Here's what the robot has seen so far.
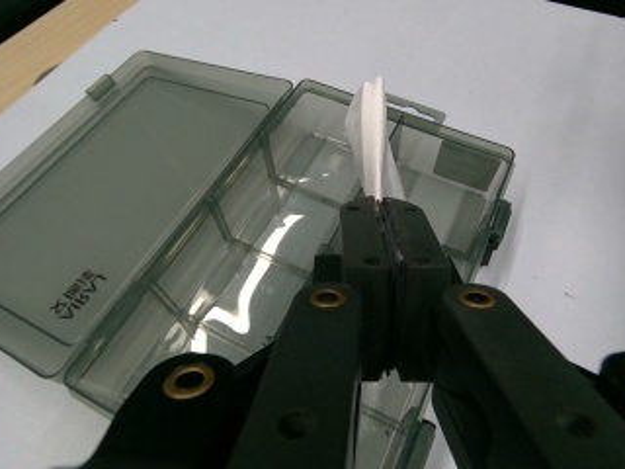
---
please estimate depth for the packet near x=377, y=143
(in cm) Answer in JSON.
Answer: {"value_cm": 11.6}
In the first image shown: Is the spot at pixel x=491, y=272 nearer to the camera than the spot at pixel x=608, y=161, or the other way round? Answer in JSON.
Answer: {"value": "spot at pixel x=491, y=272"}
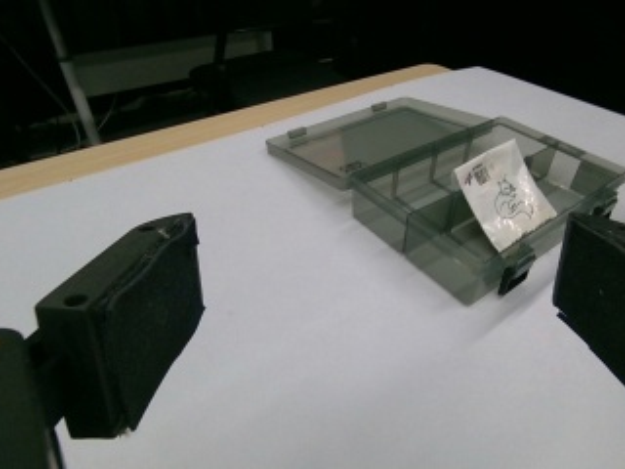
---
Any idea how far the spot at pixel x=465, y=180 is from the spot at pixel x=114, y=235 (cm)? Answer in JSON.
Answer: {"value_cm": 27.3}
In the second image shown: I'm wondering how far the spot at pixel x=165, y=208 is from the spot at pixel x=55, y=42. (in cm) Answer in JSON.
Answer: {"value_cm": 137.8}
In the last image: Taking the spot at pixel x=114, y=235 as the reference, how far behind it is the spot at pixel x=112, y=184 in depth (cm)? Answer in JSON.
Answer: {"value_cm": 5.5}
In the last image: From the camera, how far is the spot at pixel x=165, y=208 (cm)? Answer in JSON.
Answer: {"value_cm": 37.1}
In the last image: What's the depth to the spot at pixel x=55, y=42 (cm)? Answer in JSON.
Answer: {"value_cm": 141.3}
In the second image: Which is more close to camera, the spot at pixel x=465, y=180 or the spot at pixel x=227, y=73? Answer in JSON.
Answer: {"value": "spot at pixel x=465, y=180"}
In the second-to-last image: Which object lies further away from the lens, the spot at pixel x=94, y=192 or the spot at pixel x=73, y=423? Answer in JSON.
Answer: {"value": "spot at pixel x=94, y=192"}
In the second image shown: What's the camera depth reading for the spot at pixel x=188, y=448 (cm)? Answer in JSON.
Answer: {"value_cm": 21.3}
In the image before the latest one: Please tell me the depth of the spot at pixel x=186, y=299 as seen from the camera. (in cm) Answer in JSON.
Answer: {"value_cm": 22.7}
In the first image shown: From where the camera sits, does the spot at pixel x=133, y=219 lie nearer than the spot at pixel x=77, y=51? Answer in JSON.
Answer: {"value": true}
